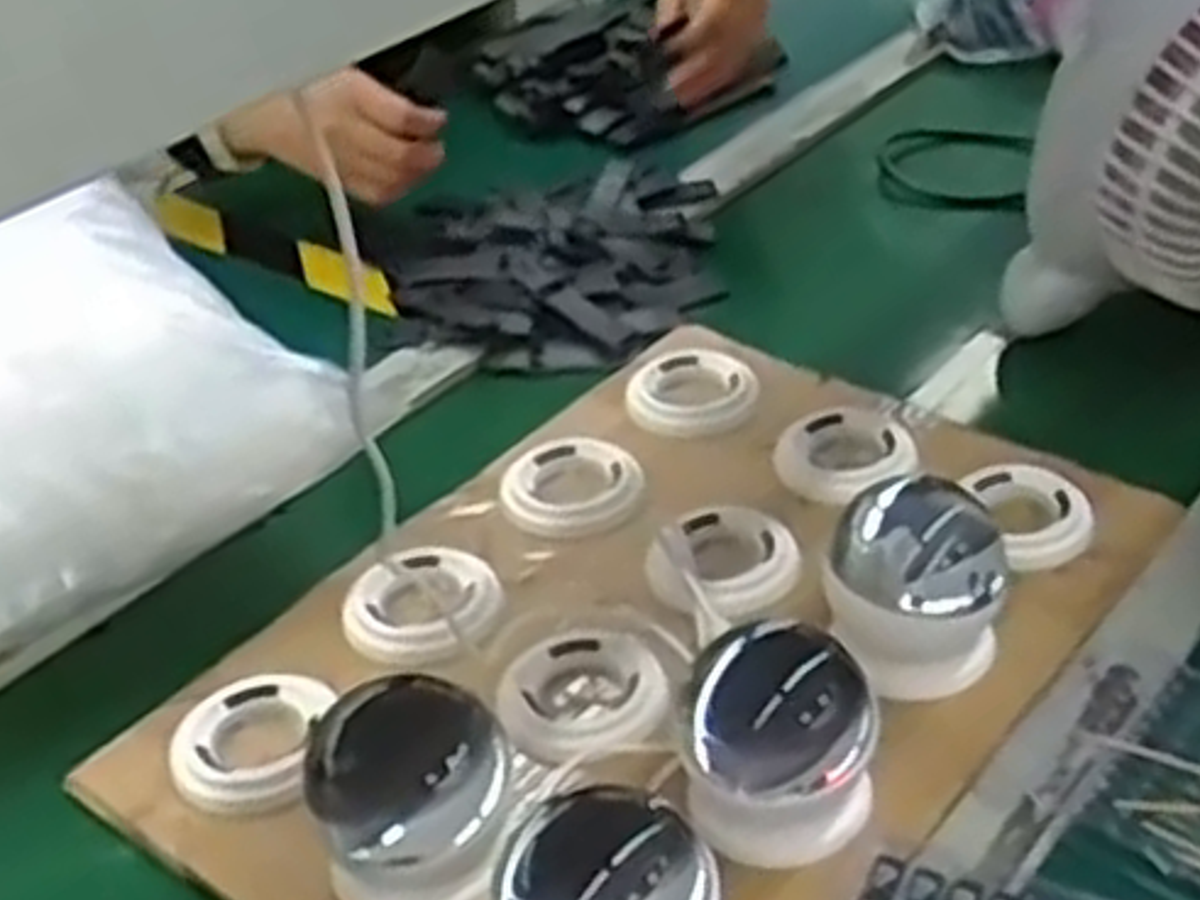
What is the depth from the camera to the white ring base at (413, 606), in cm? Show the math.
Edge pixels: (342, 606), (504, 606)
Actual size across the view ≈ 7.5 cm
Size in the image = 504 - 342 = 162 px
Focal length ≈ 1560 px
Distance from the camera = focal length · actual size / size in the image = 1560 · 7.5 / 162 = 72.2 cm
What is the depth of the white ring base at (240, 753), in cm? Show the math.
Edge pixels: (179, 794), (334, 691)
Actual size across the view ≈ 7.9 cm
Size in the image = √((334 - 179)² + (794 - 691)²) = 186 px
Distance from the camera = focal length · actual size / size in the image = 1560 · 7.9 / 186 = 66.3 cm
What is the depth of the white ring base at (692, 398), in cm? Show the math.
Edge pixels: (624, 392), (759, 392)
Actual size across the view ≈ 7.3 cm
Size in the image = 759 - 624 = 135 px
Distance from the camera = focal length · actual size / size in the image = 1560 · 7.3 / 135 = 84.4 cm
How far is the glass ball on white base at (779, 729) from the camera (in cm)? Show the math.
Edge pixels: (779, 622), (779, 869)
Actual size across the view ≈ 9.5 cm
Size in the image = 869 - 622 = 247 px
Distance from the camera = focal length · actual size / size in the image = 1560 · 9.5 / 247 = 60.0 cm
